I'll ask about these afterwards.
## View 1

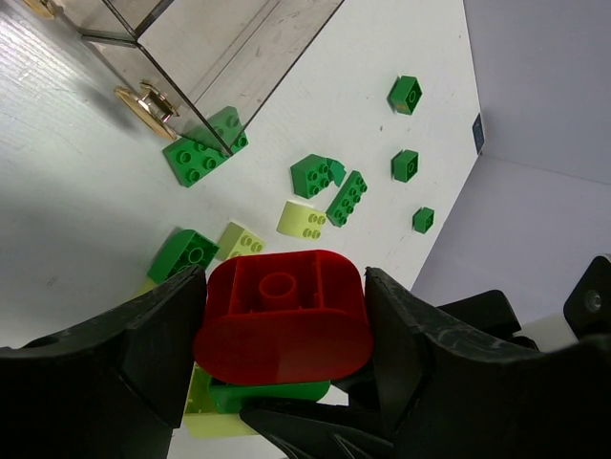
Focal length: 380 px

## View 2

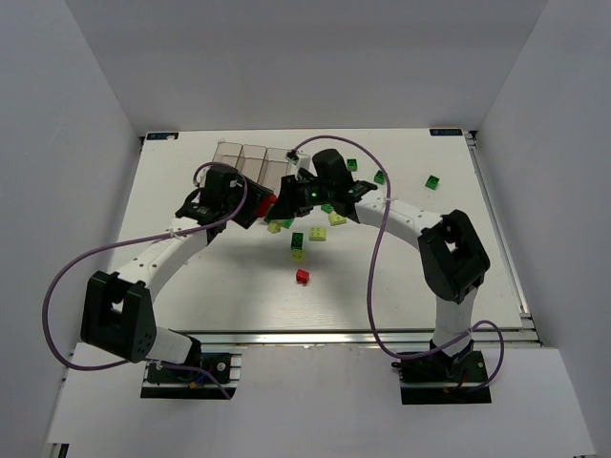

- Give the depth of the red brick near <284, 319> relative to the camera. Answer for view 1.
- About 11.9 centimetres.
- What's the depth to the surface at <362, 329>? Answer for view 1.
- About 12.1 centimetres.
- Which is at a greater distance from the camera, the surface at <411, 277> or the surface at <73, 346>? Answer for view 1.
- The surface at <411, 277>.
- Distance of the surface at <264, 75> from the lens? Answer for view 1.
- About 24.4 centimetres.
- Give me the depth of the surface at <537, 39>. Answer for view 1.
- About 49.1 centimetres.
